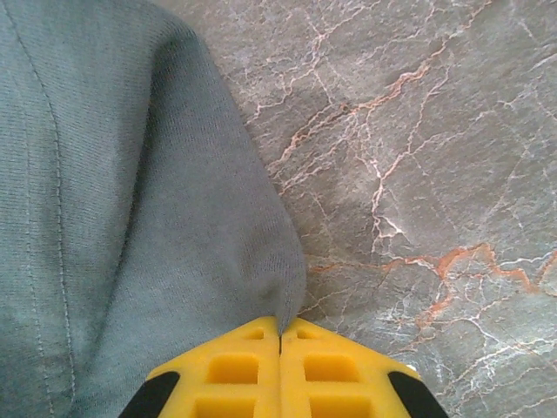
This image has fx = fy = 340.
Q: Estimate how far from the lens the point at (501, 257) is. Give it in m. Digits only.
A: 0.095
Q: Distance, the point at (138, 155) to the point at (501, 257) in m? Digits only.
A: 0.104
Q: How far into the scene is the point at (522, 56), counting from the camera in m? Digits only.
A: 0.084
